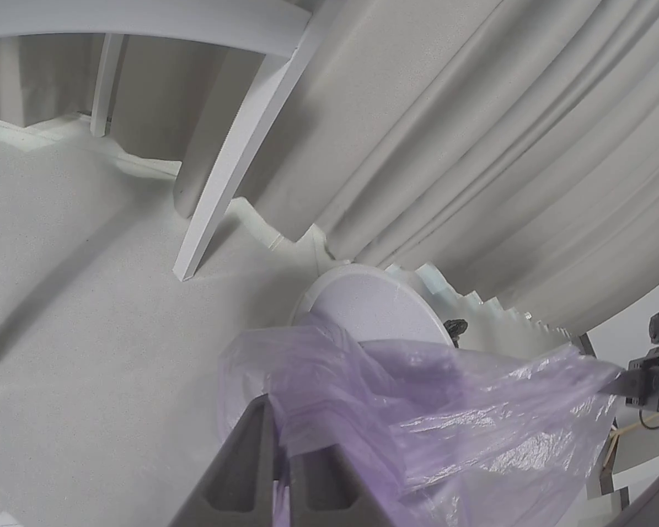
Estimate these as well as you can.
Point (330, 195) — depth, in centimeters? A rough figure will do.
about 48 centimeters
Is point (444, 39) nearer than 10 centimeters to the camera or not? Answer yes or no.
no
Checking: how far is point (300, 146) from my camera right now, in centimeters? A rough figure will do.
about 45 centimeters
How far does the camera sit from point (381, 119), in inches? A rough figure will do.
about 15 inches
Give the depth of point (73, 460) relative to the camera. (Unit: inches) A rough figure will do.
about 8 inches
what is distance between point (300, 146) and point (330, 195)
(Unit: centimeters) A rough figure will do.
about 10 centimeters
